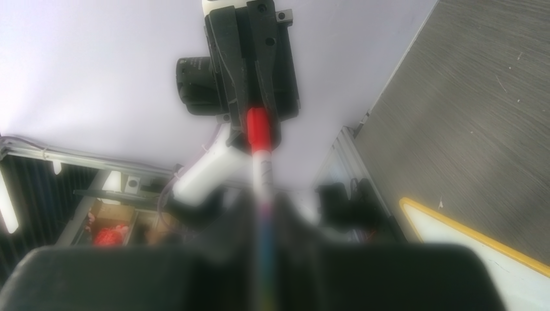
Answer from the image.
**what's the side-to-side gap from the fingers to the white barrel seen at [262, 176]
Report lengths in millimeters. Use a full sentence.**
Measured sideways from the fingers, the position of the white barrel seen at [262, 176] is 1 millimetre to the left.

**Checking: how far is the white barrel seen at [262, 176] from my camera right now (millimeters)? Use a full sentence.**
Looking through the camera, the white barrel seen at [262, 176] is about 134 millimetres away.

